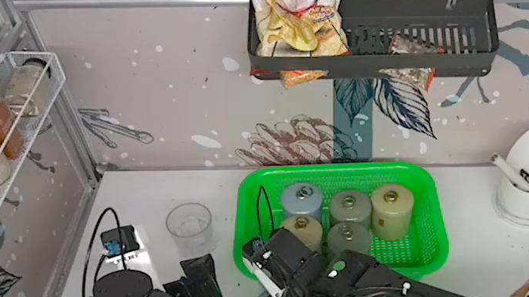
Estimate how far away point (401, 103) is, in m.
1.178
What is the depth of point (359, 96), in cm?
115.9
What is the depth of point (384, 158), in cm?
124.9
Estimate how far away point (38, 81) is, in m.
0.865
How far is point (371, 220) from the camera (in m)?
1.079
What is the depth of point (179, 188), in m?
1.214
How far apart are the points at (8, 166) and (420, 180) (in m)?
0.695
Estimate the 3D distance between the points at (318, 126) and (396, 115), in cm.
16.8
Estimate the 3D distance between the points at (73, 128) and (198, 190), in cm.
28.1
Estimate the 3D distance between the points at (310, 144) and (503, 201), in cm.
42.8
